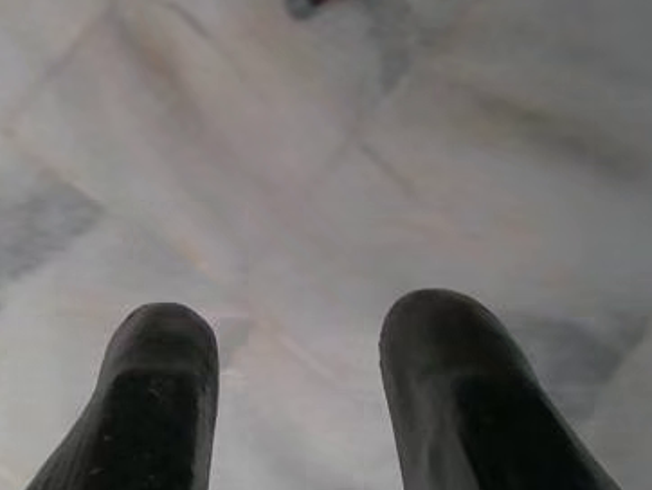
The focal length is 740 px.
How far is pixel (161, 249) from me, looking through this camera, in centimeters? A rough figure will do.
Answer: roughly 66 centimeters
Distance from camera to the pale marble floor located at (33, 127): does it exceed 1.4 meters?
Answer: no
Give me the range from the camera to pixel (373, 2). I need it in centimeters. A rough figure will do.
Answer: roughly 75 centimeters
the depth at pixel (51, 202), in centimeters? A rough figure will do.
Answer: roughly 67 centimeters
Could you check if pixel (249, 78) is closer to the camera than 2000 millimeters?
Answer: yes
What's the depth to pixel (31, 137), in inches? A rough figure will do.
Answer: roughly 27 inches
